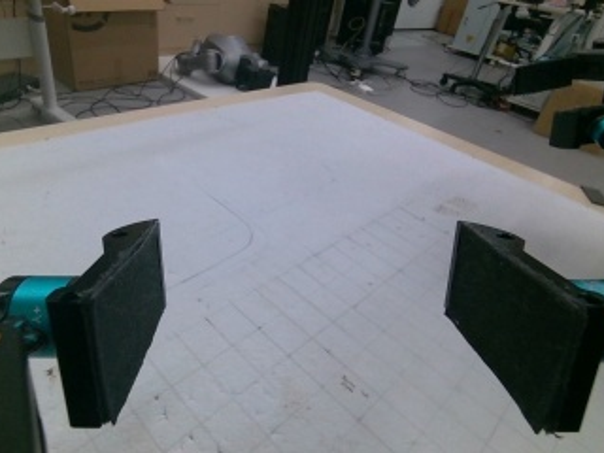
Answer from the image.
The distance of the surface at (378, 59) from the surface at (561, 374) is about 3.8 m.
Between the surface at (378, 59) and the surface at (65, 110), the one closer to the camera is the surface at (65, 110).
The range from the camera to the surface at (416, 246) is 0.3 m.
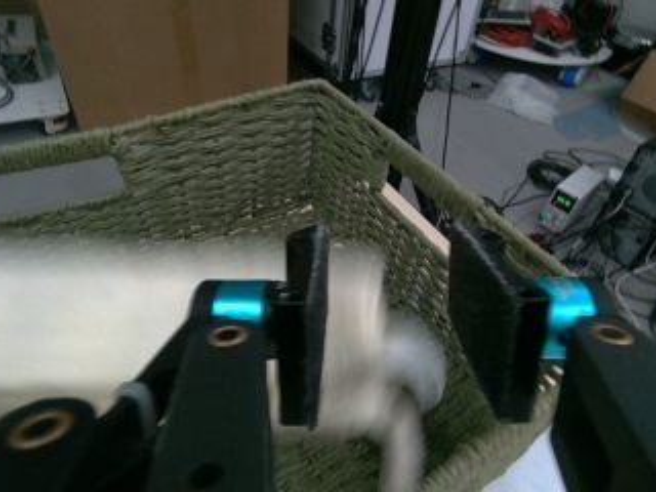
The distance of the surface at (179, 199) from the surface at (99, 44) is about 1.3 m.
Between the surface at (255, 324) and the surface at (263, 21), the one closer to the camera is the surface at (255, 324).
The range from the camera to the surface at (99, 292) is 0.2 m.
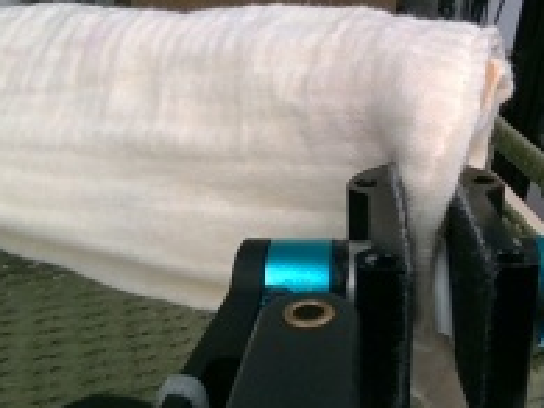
The distance of the surface at (93, 356) from the surface at (386, 110) is about 0.3 m.
Between the surface at (255, 135) and the surface at (308, 300), the one closer to the camera is the surface at (308, 300).
The range from the camera to the surface at (386, 110) is 0.1 m.
